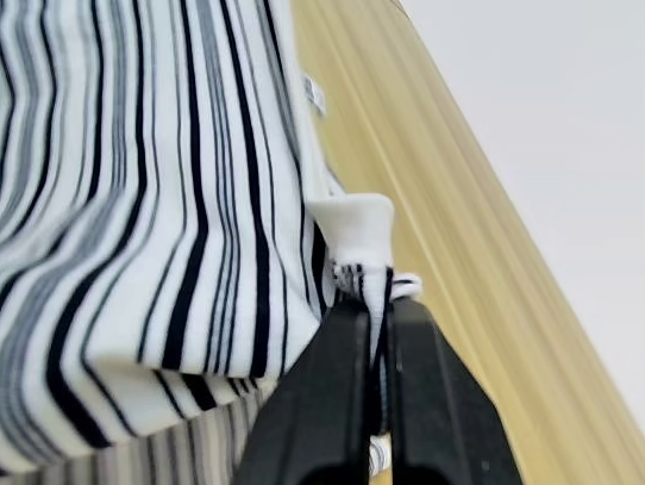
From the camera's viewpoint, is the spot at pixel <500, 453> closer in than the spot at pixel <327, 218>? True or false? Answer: True
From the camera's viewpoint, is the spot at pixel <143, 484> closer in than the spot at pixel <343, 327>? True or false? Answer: False
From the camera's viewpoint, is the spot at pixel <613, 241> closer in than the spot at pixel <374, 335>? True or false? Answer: False
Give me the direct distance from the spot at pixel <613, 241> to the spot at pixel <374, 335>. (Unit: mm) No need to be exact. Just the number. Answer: 712
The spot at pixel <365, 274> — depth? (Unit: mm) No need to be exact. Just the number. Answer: 81
